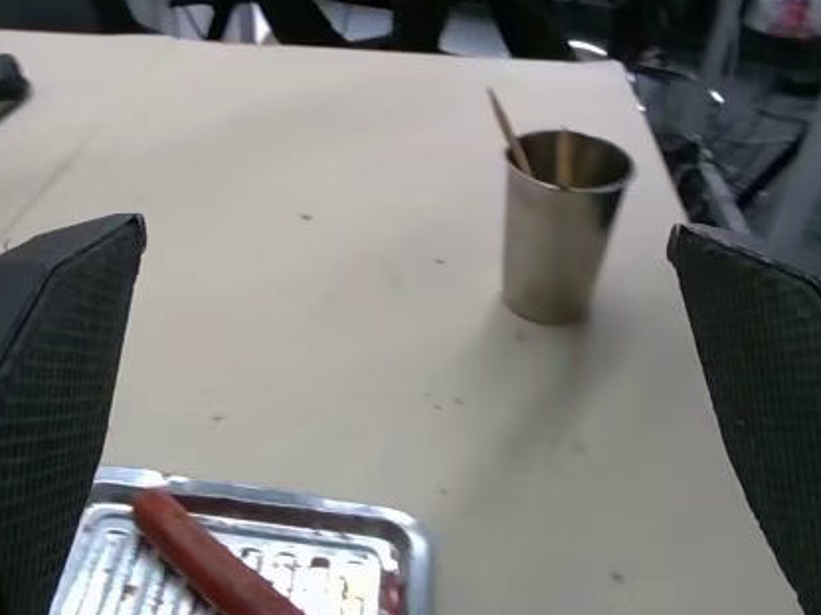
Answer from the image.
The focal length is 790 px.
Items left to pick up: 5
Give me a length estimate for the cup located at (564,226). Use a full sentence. The true length of the cup located at (564,226), not its pixel size, is 9.6 cm.
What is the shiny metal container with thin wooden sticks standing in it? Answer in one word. Cup
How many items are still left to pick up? 5 items
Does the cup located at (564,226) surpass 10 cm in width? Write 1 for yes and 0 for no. 0
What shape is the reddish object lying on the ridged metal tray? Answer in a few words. A long, thin cylinder
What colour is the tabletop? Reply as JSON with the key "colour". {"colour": "cream"}
